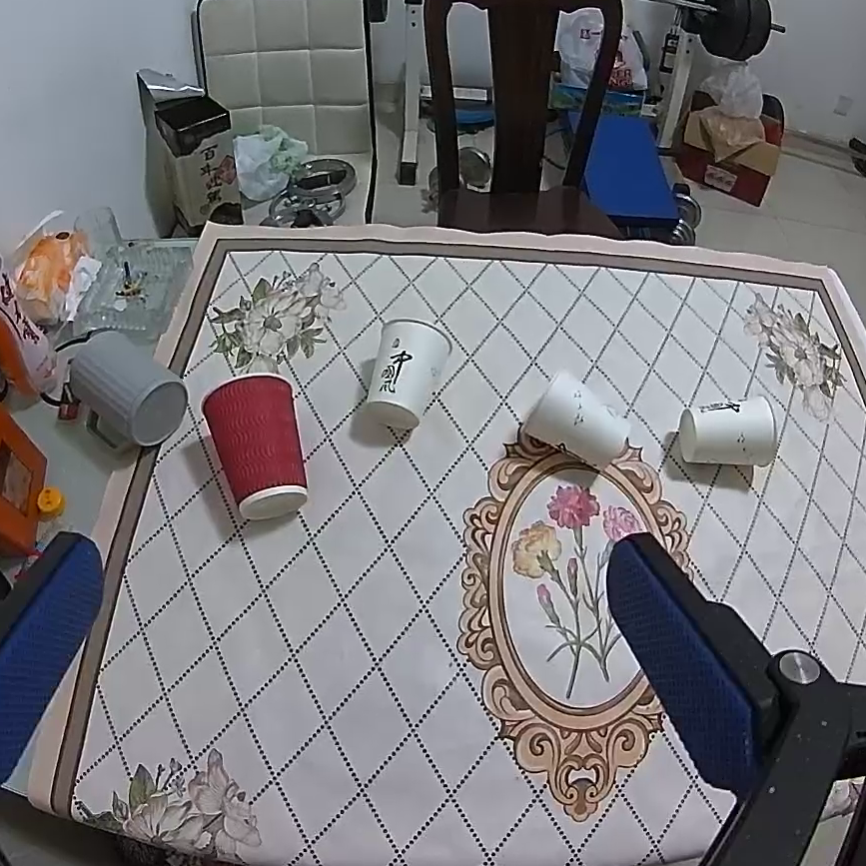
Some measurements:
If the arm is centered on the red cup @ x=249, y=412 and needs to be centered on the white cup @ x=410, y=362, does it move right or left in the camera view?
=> right
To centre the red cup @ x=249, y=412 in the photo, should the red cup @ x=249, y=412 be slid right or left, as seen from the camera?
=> right
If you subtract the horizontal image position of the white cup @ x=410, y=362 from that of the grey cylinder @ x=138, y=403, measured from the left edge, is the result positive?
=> no
